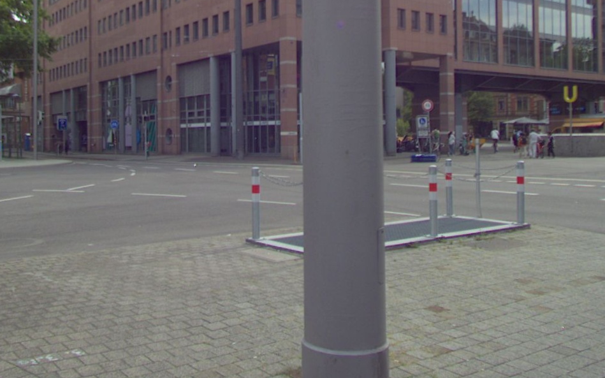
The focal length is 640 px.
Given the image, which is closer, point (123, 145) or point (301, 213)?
point (301, 213)

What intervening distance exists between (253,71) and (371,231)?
34.0 metres

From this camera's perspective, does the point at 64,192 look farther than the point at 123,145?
No

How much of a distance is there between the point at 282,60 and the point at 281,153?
22.0 feet

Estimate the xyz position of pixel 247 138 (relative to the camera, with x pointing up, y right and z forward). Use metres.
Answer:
(3.29, -3.74, 42.13)

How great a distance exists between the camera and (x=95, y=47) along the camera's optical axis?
59.8 m

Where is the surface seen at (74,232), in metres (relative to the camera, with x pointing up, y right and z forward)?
(-0.69, -3.71, 10.15)

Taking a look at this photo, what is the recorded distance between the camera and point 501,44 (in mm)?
57927

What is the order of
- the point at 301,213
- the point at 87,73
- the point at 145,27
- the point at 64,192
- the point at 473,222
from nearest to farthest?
the point at 473,222 < the point at 301,213 < the point at 64,192 < the point at 145,27 < the point at 87,73

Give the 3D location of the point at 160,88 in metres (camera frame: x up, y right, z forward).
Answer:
(7.70, -11.31, 49.18)

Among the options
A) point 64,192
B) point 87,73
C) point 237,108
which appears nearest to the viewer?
point 64,192

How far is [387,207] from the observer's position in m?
13.3

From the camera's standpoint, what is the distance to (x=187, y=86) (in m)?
46.2

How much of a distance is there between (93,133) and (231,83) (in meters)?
26.8

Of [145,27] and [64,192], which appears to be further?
[145,27]

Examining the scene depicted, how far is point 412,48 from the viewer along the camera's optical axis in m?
42.7

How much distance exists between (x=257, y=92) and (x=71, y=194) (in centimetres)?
2612

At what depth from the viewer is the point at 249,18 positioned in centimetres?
4320

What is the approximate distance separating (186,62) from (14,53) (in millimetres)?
13382

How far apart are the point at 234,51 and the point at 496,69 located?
27855 millimetres

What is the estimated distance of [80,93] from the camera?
64670mm

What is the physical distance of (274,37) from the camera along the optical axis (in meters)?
36.9

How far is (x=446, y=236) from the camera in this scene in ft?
28.2
